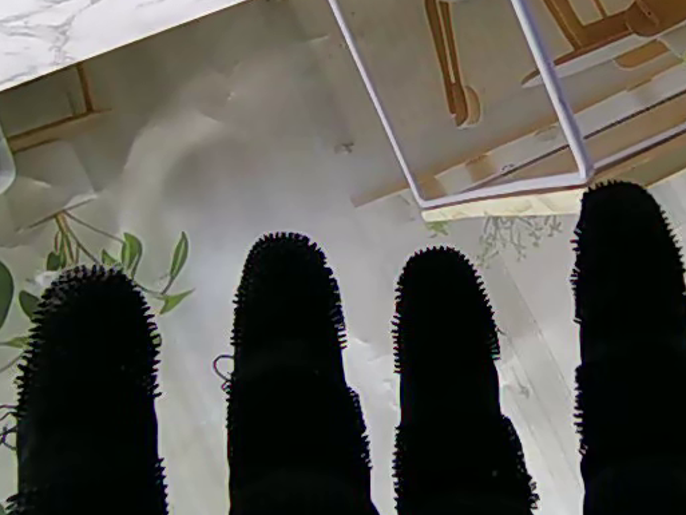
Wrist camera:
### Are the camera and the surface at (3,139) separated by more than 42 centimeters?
Yes

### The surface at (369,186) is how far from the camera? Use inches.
Around 28.8 inches

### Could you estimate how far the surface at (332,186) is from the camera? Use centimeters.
Around 72.9 centimeters

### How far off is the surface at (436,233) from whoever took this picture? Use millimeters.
Around 724 millimeters

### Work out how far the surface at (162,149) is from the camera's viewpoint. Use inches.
Around 28.3 inches

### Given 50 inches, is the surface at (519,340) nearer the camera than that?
Yes

